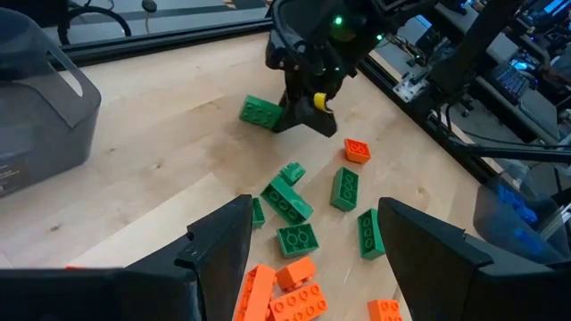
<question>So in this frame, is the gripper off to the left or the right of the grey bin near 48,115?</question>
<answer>right</answer>
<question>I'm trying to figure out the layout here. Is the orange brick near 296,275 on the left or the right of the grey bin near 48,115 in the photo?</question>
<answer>right</answer>
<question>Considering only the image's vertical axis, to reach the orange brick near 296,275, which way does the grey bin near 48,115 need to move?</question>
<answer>down</answer>
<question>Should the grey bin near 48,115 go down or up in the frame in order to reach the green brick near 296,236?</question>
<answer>down</answer>
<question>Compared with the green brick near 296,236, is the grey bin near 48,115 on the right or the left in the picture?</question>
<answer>left</answer>
